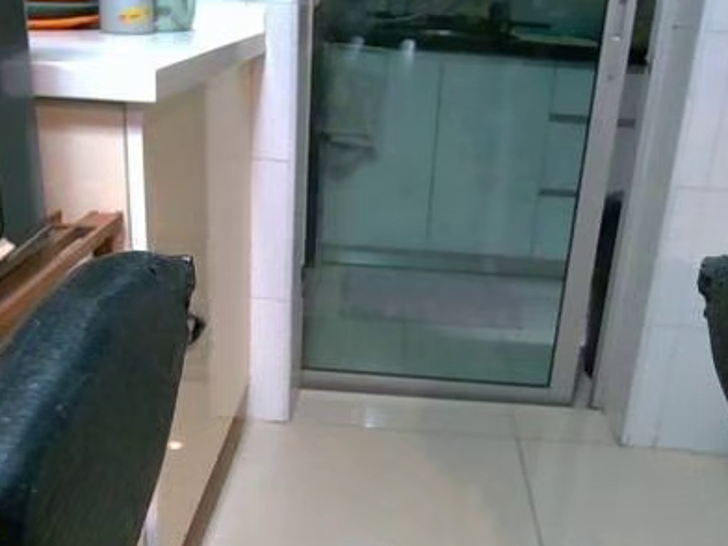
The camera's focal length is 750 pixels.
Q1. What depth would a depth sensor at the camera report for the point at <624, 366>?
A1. roughly 140.2 centimetres

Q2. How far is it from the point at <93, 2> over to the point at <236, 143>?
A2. roughly 27.9 centimetres

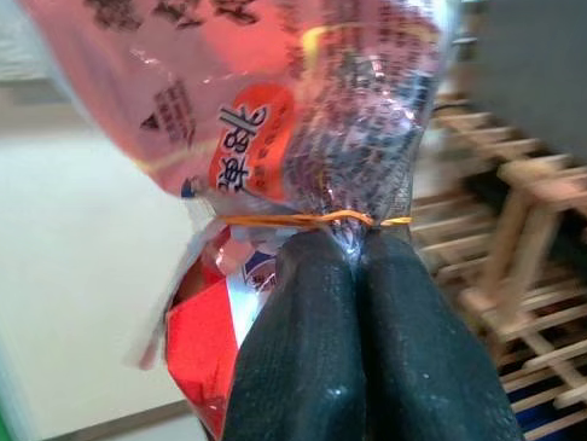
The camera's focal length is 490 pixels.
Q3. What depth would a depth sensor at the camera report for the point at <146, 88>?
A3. roughly 10.6 centimetres

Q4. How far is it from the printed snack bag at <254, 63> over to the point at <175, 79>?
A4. roughly 1.8 centimetres

